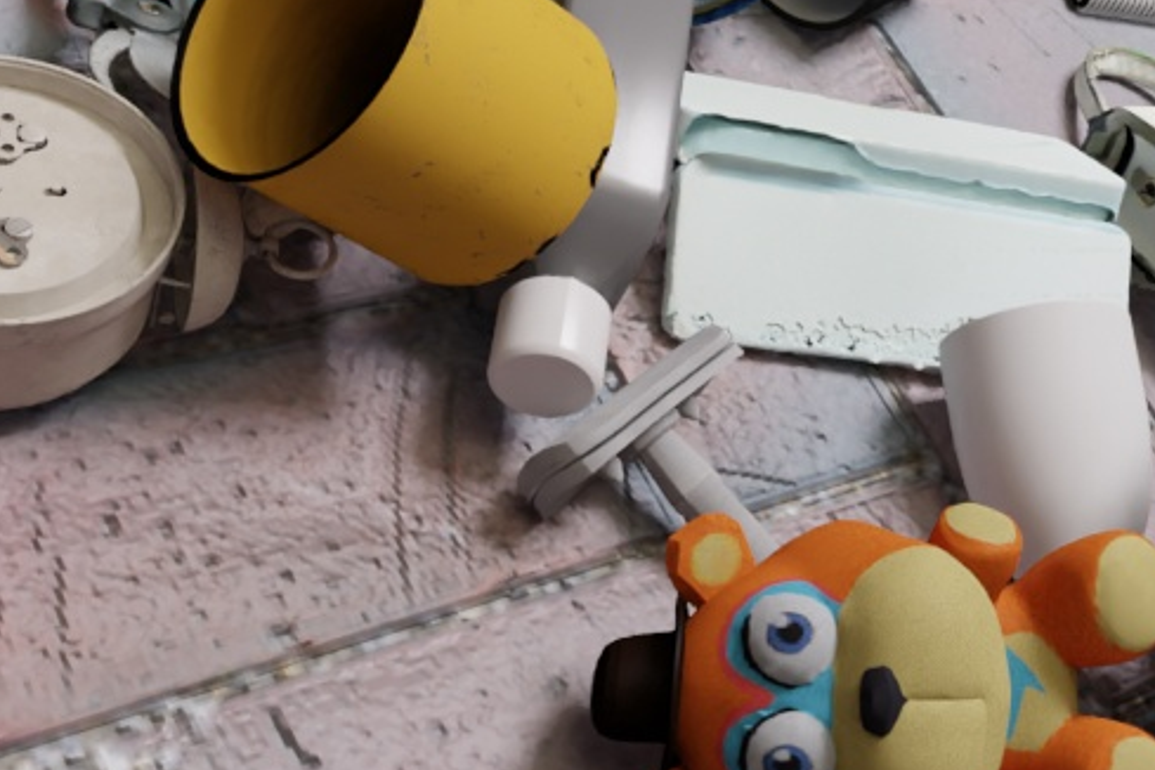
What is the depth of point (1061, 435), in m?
0.756
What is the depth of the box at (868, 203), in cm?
83.9
